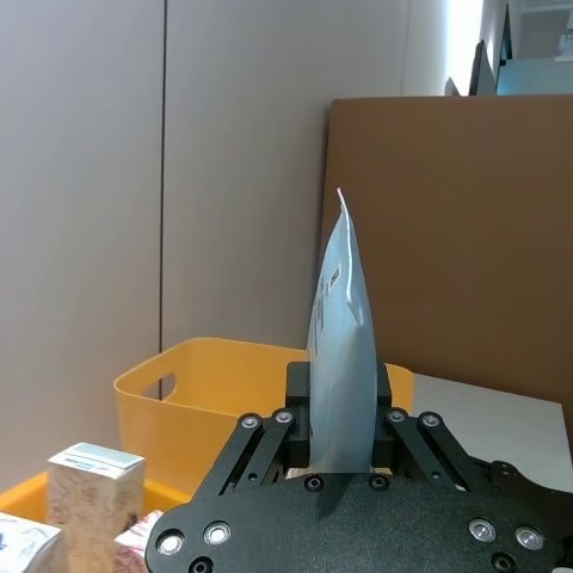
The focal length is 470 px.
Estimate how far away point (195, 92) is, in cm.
57.9
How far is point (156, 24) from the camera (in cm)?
50.5
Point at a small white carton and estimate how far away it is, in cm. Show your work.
Pixel: (94, 480)
Edge pixels: (48, 506), (141, 511)
Span in the image = √((141 - 48)² + (511 - 506)²) = 93 px
Real span ≈ 7.0 cm
Distance from the camera = focal length × real span / span in the image = 470 × 7.0 / 93 = 35.4 cm
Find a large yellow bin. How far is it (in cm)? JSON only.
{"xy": [227, 379], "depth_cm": 63.6}
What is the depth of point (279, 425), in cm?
15.3
